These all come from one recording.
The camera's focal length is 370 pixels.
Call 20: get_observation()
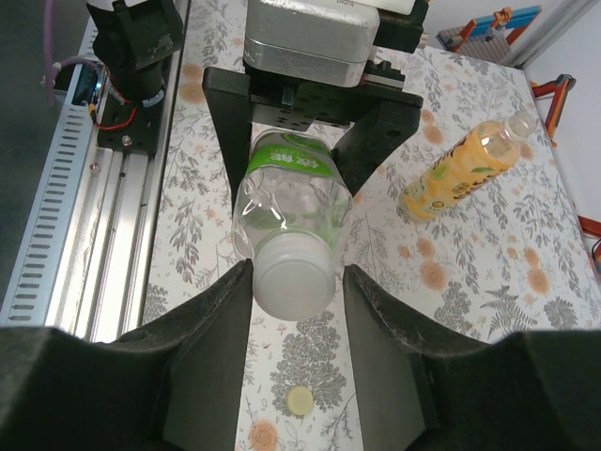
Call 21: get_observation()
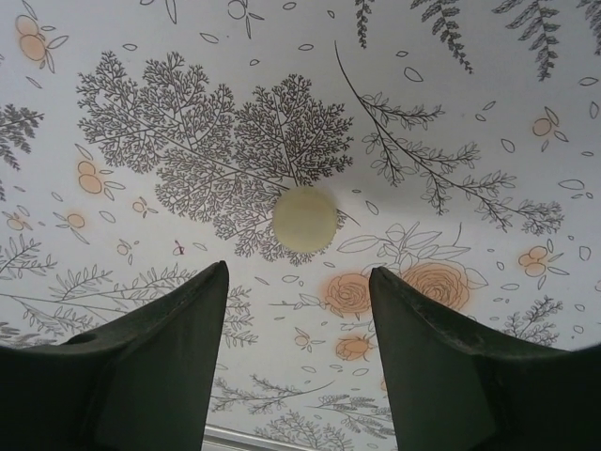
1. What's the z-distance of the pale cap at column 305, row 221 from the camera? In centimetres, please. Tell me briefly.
16.9 centimetres from the camera.
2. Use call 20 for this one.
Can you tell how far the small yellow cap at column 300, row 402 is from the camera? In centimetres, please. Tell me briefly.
Somewhere near 41.1 centimetres.
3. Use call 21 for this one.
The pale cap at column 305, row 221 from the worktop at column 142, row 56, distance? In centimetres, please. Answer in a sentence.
I'd say 9.7 centimetres.
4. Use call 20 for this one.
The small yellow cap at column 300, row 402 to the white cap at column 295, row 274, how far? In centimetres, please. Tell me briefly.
Roughly 32.6 centimetres.
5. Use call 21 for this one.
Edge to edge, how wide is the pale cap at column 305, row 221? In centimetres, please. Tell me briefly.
Best guess: 3.1 centimetres.
